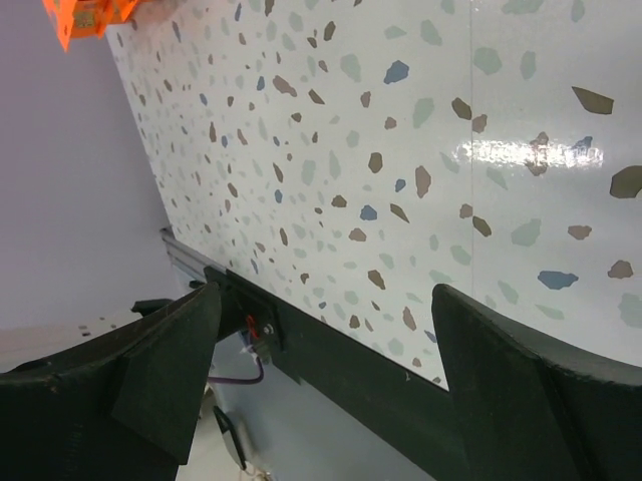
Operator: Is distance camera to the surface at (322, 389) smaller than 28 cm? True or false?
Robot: False
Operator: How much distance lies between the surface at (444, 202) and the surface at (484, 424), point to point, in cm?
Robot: About 16.1 cm, straight-line.
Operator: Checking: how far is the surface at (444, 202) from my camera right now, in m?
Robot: About 0.241 m from the camera.
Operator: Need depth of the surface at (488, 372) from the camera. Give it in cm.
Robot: About 9.9 cm.
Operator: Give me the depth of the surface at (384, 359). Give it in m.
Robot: The camera is 0.354 m from the surface at (384, 359).
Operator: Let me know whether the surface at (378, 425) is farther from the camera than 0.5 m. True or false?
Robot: False
